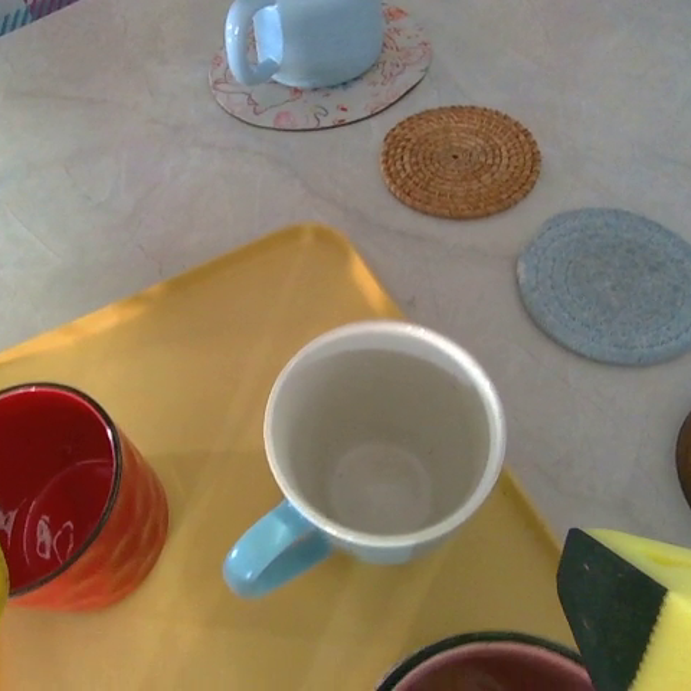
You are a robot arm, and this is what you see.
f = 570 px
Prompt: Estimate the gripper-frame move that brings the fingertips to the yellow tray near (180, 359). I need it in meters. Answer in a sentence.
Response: Measured from the fingertips in the tool frame, the yellow tray near (180, 359) lies 0.059 meters to the left, 0.085 meters down and 0.236 meters forward.

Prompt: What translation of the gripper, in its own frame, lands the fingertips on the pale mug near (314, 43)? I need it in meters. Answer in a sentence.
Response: The TCP reaches the pale mug near (314, 43) after a tool-frame translation of 0.026 meters to the right, 0.090 meters up and 0.403 meters forward.

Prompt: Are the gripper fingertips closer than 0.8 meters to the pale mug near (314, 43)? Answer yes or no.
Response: Yes.

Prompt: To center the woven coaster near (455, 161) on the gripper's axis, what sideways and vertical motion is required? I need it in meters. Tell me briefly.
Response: About 0.122 meters to the right and 0.016 meters up.

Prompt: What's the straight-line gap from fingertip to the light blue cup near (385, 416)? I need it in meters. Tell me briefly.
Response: Something like 0.183 meters.

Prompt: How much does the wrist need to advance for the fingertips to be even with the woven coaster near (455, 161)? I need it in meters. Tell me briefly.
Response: 0.337 meters or so.

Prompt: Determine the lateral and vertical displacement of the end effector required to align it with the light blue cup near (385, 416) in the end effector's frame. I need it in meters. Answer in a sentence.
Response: To center the light blue cup near (385, 416) on the tool axis, the gripper moves 0.050 meters to the right and 0.075 meters down.

